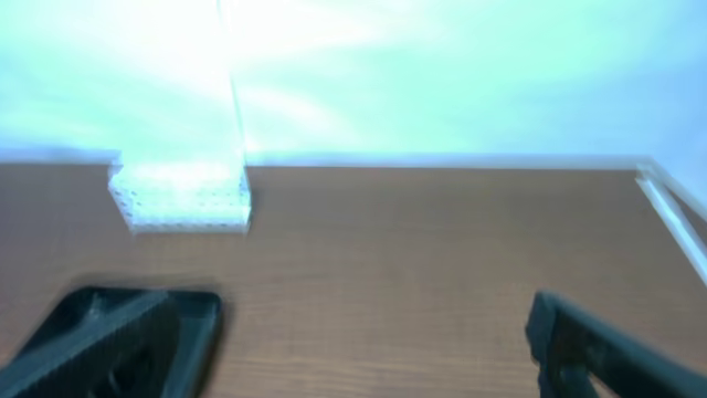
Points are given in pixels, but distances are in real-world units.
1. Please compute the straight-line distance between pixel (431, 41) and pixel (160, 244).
About 50.7 centimeters.
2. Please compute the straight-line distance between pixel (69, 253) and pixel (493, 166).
About 71.1 centimeters.
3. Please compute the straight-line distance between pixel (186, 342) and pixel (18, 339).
About 19.4 centimeters.
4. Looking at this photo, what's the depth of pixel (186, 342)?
I'd estimate 40.5 centimeters.
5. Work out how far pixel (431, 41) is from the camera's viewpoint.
It's 55.0 centimeters away.
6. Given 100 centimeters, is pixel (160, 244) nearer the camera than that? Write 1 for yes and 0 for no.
1
